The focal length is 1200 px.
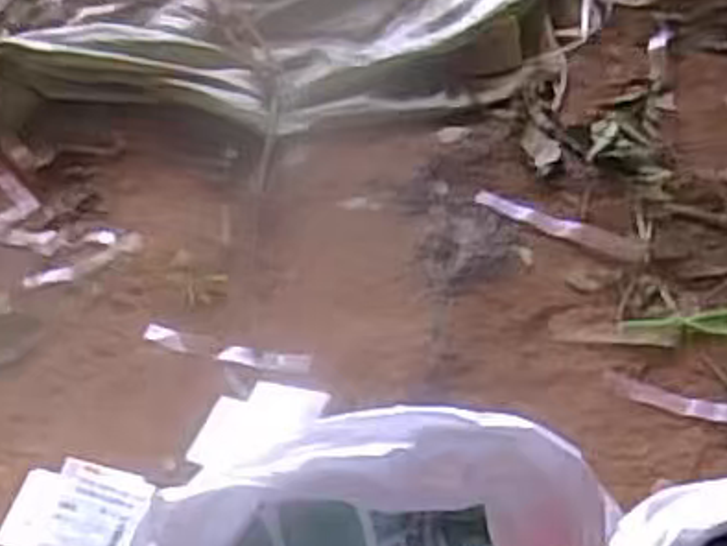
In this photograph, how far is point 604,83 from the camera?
1.355m

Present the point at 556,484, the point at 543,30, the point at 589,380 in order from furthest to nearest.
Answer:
the point at 543,30 > the point at 589,380 > the point at 556,484

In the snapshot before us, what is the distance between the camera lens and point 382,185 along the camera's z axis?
1259 mm

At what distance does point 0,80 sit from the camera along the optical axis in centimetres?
139.0

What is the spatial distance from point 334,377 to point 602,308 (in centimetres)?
26.7

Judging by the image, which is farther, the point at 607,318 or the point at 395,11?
the point at 395,11

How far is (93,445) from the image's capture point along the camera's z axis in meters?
1.110

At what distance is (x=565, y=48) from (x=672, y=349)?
41.9 centimetres

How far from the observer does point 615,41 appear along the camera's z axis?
4.594 feet

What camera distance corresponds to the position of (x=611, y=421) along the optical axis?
1088mm

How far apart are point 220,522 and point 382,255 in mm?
480

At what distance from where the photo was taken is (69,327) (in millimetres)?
1210

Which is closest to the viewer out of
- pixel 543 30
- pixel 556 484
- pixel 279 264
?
pixel 556 484

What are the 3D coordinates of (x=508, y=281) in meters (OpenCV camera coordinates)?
(0.140, 0.008, 1.168)

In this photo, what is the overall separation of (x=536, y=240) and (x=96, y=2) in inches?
26.77

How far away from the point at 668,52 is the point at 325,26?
0.406 meters

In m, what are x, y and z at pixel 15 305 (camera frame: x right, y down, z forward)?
(-0.361, 0.034, 1.228)

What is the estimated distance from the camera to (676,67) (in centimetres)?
136.9

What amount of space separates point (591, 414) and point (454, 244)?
0.217 m

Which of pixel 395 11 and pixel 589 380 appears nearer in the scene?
pixel 589 380

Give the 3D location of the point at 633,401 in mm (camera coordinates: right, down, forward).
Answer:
(246, 117, 1100)

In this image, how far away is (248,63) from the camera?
56.84 inches

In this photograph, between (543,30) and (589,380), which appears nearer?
(589,380)
